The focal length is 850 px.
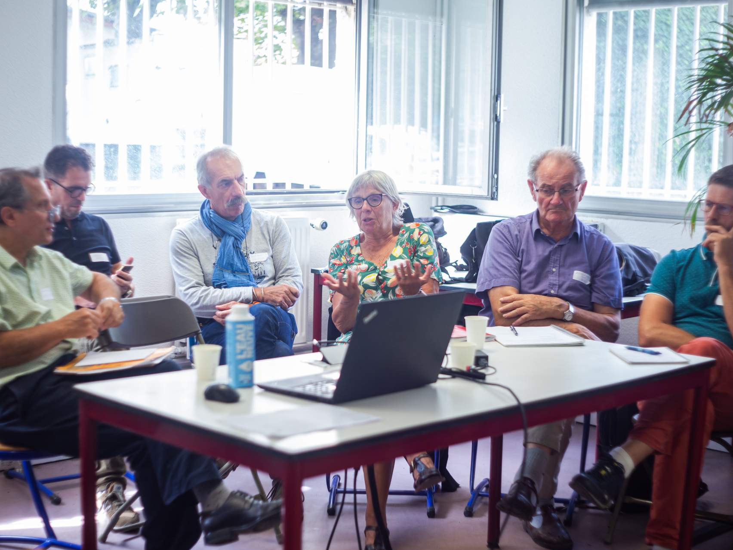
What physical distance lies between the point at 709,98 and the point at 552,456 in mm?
1717

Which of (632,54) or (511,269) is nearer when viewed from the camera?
(511,269)

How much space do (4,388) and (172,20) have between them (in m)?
2.45

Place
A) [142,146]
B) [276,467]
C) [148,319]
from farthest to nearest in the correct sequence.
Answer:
[142,146], [148,319], [276,467]

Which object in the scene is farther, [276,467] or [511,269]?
[511,269]

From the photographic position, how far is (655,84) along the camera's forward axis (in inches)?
178

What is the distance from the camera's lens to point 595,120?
15.7 feet

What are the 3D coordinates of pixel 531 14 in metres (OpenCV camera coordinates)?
(0.94, -1.48, 4.81)

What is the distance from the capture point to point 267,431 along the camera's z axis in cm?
158

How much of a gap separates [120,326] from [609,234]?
278 cm

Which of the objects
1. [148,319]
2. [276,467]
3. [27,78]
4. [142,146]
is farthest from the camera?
[142,146]

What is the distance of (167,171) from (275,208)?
0.66 metres

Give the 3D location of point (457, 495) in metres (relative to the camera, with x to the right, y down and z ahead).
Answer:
(0.37, 0.90, 3.43)

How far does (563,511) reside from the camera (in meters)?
3.25

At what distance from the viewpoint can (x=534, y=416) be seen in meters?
1.91

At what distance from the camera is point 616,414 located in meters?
3.25

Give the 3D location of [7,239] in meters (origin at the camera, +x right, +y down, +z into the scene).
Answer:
(-1.10, -0.11, 2.59)

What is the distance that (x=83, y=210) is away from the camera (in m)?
3.89

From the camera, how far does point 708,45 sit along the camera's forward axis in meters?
4.25

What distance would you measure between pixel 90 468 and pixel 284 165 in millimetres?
3174

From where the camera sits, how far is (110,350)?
2.98 metres

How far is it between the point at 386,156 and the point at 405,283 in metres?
2.17

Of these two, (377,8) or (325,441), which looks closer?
(325,441)
